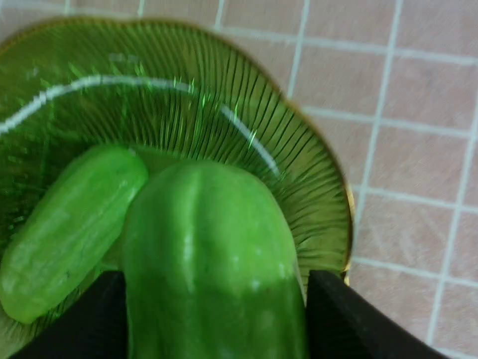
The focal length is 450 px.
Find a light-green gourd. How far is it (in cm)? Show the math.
Location: (71, 232)
Endpoints: (8, 314), (134, 154)
Size in the image = sqrt((134 - 8)^2 + (314 - 154)^2) = 204 px
Real size: about 11.5 cm
Distance = focal length * real size / size in the image = 450 * 11.5 / 204 = 25.4 cm
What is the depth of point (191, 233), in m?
0.11
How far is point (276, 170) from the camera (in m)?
0.25
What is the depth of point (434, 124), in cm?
26.0
